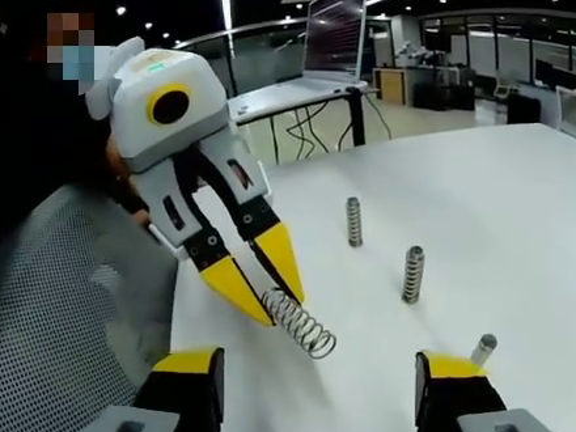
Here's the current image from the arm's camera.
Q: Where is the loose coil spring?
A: It is between the yellow fingertips of the white gripper, above the white table.
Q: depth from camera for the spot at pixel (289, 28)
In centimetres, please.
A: 492.5
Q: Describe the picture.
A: A white gripper with yellow fingertips holds a metal spring over a white table with small metal posts standing on it, in an office-like room.
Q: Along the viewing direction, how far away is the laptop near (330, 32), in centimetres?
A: 53.6
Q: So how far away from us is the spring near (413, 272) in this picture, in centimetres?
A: 20.7
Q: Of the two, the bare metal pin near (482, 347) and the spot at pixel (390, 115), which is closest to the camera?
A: bare metal pin near (482, 347)
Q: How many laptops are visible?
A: One laptop
